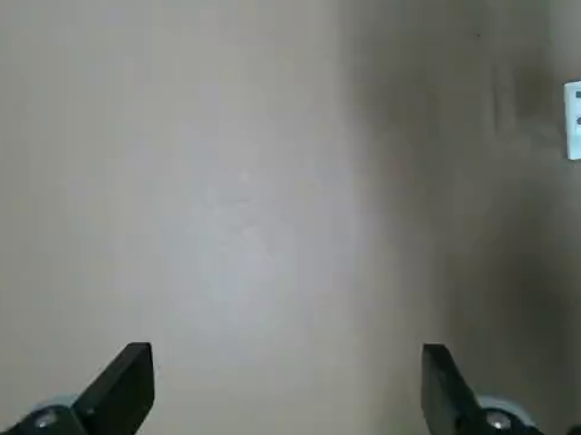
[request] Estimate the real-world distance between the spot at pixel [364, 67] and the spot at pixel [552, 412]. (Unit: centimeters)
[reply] I'd say 58 cm.
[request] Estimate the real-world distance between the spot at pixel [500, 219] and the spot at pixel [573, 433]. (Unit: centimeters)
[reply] I'd say 57 cm.
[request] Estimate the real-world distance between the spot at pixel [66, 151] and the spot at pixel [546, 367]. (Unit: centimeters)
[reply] I'd say 74 cm.
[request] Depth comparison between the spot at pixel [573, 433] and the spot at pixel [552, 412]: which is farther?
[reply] the spot at pixel [552, 412]
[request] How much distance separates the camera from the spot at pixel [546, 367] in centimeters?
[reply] That's 65 cm.
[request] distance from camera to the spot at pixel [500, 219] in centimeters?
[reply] 61 cm or so.
